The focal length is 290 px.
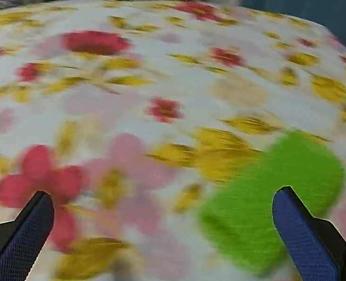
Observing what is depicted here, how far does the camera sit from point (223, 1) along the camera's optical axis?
116.1cm

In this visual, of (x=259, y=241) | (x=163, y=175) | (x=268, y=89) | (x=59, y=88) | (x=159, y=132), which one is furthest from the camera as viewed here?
(x=268, y=89)

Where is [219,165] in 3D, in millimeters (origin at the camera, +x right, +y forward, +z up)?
(33, 206, -18)

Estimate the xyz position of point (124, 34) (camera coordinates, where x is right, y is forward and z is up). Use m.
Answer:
(-0.059, 0.324, 0.126)

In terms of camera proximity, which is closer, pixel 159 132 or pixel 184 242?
pixel 184 242

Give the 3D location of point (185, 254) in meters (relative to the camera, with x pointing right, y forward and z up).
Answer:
(0.008, 0.157, -0.066)

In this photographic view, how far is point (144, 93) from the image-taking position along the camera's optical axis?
0.824 feet

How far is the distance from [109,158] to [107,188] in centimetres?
2.5

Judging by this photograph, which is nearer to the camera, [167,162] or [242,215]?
[242,215]

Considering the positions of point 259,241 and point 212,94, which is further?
point 212,94

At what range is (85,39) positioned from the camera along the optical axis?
1.015ft

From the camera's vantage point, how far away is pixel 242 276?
149mm

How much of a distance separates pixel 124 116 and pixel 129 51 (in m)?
0.106

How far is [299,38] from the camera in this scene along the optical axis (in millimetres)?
387

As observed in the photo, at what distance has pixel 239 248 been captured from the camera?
0.531 feet

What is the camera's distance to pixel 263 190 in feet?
0.544

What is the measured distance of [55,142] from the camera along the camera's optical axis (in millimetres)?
201

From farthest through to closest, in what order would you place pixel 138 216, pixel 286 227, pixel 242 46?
pixel 242 46 → pixel 138 216 → pixel 286 227

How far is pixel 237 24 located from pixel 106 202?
1.080ft

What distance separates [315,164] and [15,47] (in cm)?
32.6

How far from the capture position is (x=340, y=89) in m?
0.304

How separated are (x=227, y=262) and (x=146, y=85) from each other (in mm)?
171

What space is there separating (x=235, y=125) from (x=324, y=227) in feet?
0.523
